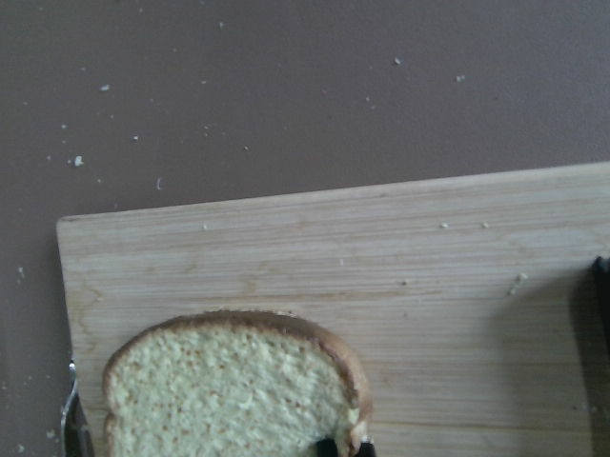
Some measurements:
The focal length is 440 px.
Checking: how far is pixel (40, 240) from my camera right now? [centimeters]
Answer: 22.1 cm
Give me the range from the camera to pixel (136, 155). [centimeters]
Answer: 20.5 cm
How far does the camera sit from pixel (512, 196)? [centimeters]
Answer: 14.8 cm
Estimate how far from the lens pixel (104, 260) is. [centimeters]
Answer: 19.2 cm
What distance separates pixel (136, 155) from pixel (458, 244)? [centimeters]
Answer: 14.7 cm
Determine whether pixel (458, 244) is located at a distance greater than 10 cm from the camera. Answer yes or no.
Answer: Yes
